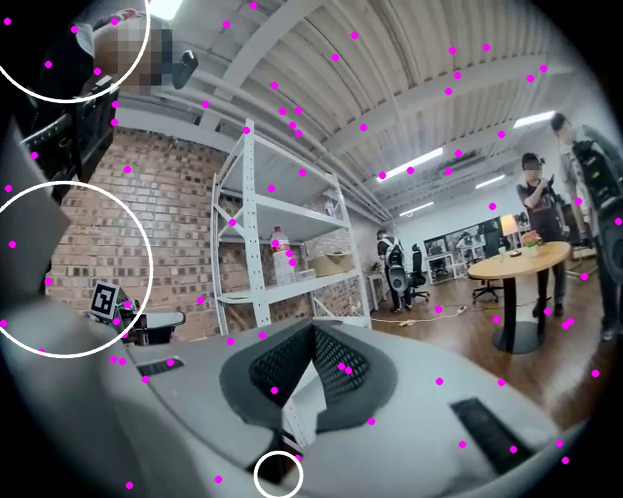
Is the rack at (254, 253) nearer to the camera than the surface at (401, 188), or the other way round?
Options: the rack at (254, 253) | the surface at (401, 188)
the rack at (254, 253)
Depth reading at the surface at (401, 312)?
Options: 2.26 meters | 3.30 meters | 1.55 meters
2.26 meters
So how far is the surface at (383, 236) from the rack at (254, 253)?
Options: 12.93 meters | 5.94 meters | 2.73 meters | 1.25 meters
2.73 meters
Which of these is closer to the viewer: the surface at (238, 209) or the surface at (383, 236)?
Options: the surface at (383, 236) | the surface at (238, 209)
the surface at (238, 209)
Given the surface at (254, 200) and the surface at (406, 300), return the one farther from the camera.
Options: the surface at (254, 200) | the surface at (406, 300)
the surface at (406, 300)
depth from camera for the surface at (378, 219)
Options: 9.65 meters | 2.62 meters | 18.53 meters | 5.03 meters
5.03 meters
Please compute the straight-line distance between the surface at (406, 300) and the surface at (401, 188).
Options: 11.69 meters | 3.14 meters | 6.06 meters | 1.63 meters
3.14 meters
